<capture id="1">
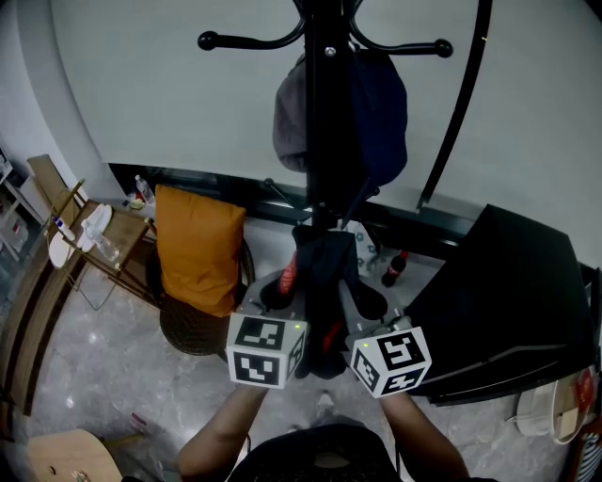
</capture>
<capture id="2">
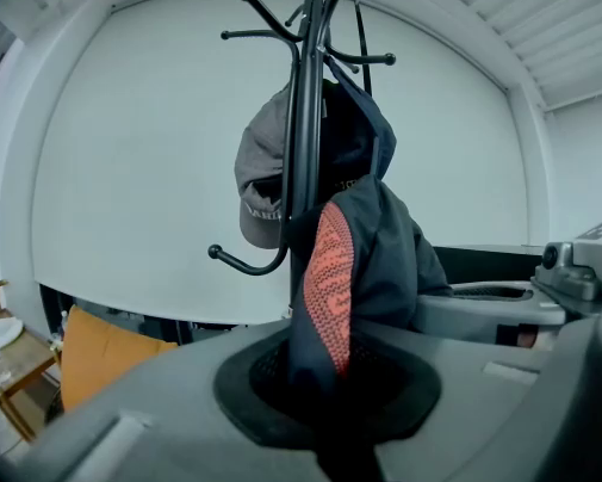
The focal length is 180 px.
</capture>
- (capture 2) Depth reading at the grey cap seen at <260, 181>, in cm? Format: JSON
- {"result_cm": 23.4}
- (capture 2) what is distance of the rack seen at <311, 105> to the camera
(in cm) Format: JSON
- {"result_cm": 18.7}
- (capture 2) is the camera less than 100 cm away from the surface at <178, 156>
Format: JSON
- {"result": true}
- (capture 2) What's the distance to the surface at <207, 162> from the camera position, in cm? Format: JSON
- {"result_cm": 53.9}
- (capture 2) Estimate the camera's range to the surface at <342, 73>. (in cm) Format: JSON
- {"result_cm": 18.9}
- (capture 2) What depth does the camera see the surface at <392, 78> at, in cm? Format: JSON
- {"result_cm": 60.3}
